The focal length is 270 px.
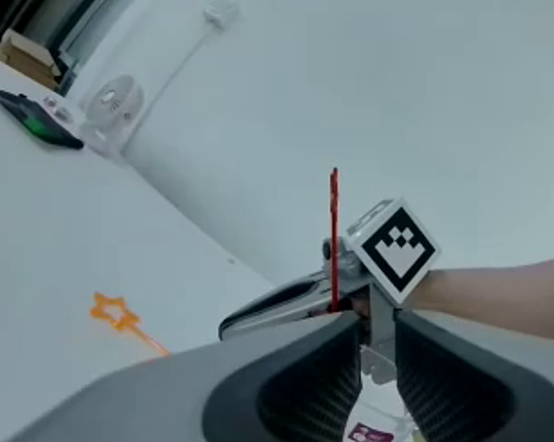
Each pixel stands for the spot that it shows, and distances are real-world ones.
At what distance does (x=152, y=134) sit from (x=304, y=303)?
29.53 inches

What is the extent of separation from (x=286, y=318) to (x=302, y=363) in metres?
0.146

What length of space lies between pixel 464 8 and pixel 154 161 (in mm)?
1022

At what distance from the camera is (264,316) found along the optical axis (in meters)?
0.229

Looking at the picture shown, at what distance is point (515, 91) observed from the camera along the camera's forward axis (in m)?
0.492

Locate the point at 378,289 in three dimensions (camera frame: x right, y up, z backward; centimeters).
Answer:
(7.5, -5.5, -20.0)

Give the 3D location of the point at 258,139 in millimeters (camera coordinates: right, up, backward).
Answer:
(-52, 203, -694)

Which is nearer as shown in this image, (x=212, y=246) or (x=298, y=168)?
(x=212, y=246)

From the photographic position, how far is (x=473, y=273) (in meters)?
0.214

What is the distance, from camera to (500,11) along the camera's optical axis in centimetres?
48.5

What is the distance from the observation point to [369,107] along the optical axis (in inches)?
24.11

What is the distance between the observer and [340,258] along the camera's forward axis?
0.241 metres

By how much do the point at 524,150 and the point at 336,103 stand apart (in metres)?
0.529

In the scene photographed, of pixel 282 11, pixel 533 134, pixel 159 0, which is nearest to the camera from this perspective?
pixel 533 134

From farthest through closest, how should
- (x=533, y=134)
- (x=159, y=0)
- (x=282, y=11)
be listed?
(x=159, y=0) > (x=282, y=11) > (x=533, y=134)

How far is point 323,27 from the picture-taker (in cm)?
64.5

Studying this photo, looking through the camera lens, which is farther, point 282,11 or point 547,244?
point 282,11

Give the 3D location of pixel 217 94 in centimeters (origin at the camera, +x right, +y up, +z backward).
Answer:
(-17.8, 33.7, -73.0)

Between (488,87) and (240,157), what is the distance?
0.695 metres

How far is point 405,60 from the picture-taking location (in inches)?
22.92

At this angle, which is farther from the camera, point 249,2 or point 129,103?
point 249,2

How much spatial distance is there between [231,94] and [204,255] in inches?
17.03

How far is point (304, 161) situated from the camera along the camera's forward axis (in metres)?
0.661
